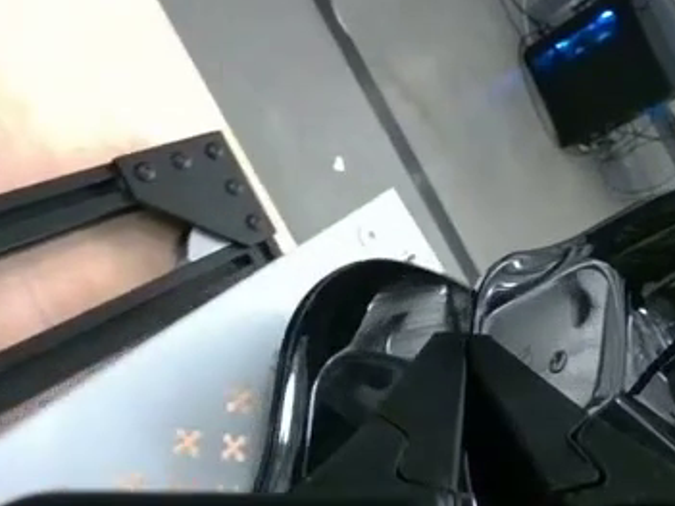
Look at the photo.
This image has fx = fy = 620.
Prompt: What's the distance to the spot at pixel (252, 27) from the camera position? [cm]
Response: about 164.0 centimeters

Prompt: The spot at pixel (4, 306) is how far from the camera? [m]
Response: about 0.261 meters

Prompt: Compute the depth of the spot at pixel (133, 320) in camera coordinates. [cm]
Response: about 27.6 centimeters

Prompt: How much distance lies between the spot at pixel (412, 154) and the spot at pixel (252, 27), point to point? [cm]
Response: about 57.4 centimeters

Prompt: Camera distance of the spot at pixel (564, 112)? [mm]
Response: about 2480 millimeters

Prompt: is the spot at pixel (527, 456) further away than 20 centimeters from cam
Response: no

